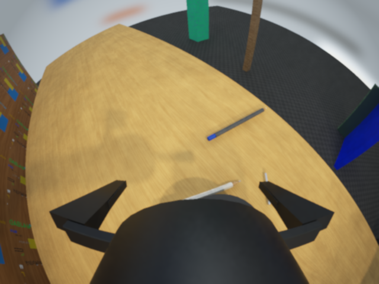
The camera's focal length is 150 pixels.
Prompt: Which one is farther, camera-wise: the spot at pixel column 220, row 41 or the spot at pixel column 172, row 182? Answer in JSON.
Response: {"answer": "spot at pixel column 220, row 41"}

Prompt: Less than 20 centimetres from the camera: is that where the pen @ column 235, row 124 is? Answer in JSON.
Response: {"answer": false}

Prompt: What distance separates the spot at pixel column 316, row 154 from the camera, in cm? Answer in JSON.
Response: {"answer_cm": 22.7}

Prompt: I want the one farther from the camera, the spot at pixel column 63, row 85 or the spot at pixel column 61, row 176. Answer in JSON.
Response: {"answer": "spot at pixel column 63, row 85"}

Prompt: Give me the direct distance from the pen @ column 235, row 124 to the pencil @ column 214, row 190. I need it in cm. Answer in JSON.
Response: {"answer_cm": 12.2}

